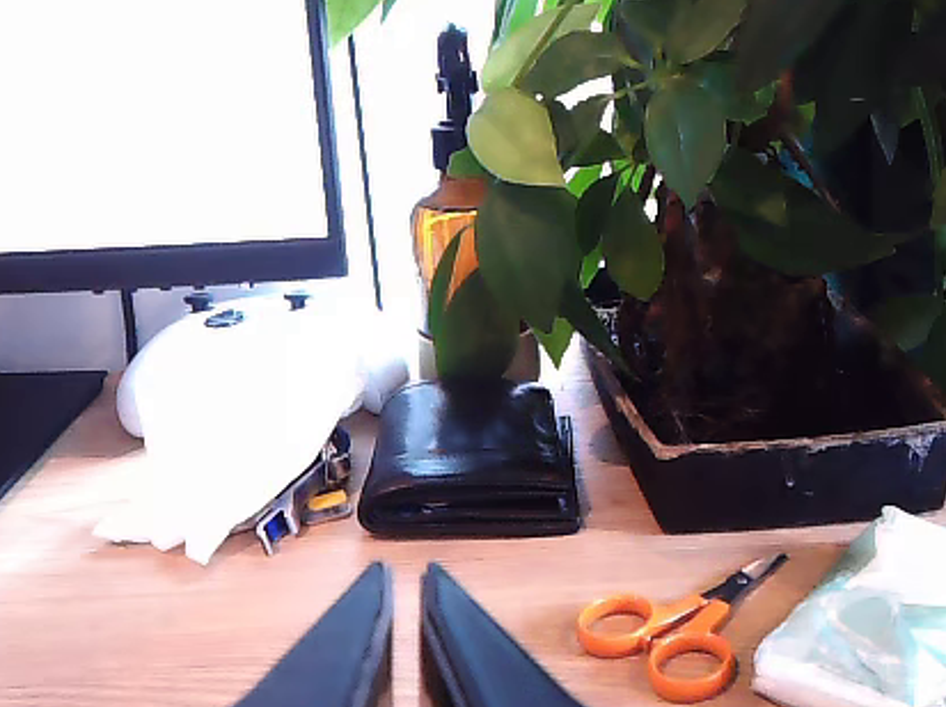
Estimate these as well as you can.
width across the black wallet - 88 mm
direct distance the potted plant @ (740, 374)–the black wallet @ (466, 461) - 138 mm
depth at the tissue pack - 318 mm
